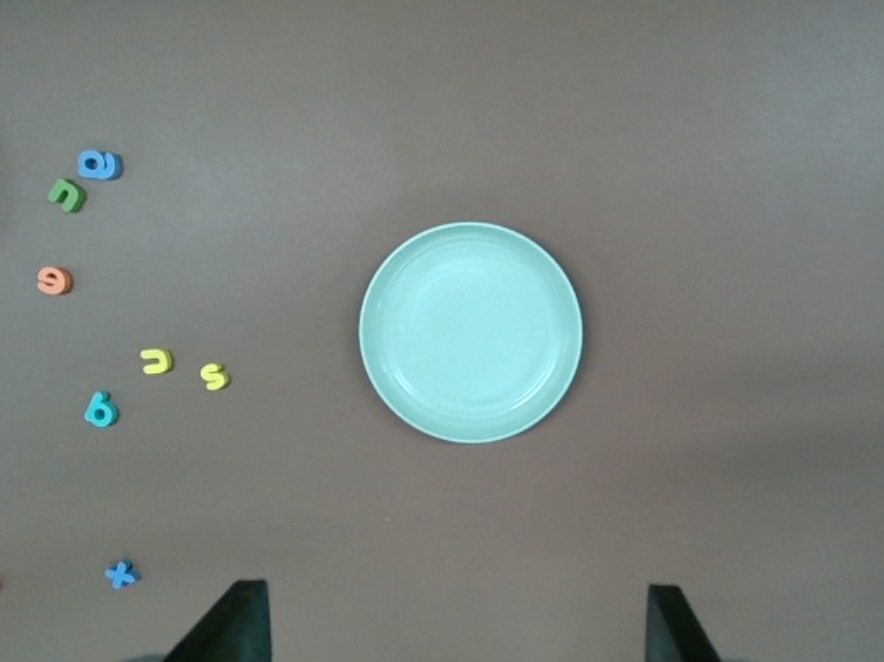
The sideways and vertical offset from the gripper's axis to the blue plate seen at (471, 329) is 17 millimeters left and 43 millimeters up.
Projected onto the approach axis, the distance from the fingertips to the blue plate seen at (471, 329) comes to 437 millimeters.
